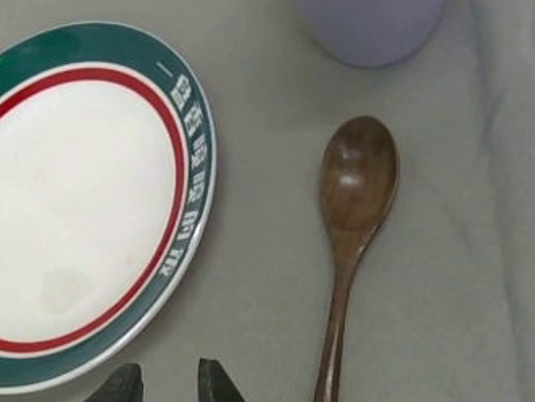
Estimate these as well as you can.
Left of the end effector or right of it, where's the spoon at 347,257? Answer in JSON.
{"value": "right"}

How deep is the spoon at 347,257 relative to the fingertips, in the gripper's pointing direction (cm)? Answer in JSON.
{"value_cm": 9.4}

